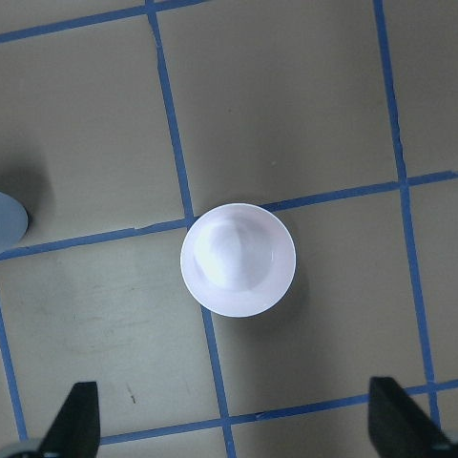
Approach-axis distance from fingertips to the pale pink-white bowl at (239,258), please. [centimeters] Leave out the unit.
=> 34.3
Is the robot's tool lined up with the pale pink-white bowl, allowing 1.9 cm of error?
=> no
